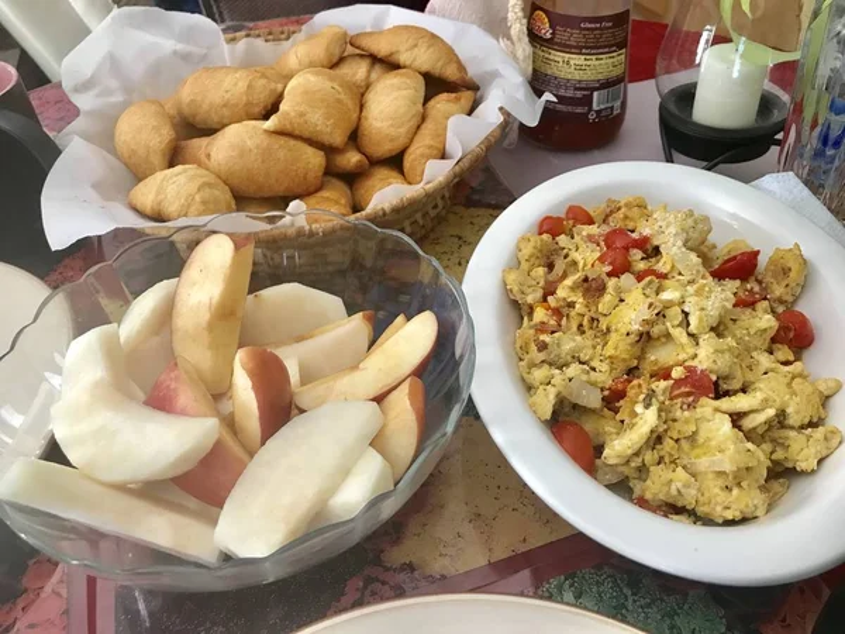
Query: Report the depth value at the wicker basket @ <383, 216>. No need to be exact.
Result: 81 cm.
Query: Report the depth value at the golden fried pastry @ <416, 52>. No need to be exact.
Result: 91 cm.
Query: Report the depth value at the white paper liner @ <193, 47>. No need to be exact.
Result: 97 cm.
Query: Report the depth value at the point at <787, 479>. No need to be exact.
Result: 71 cm.
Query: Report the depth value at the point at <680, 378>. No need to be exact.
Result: 72 cm.
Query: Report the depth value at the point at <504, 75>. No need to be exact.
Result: 92 cm.
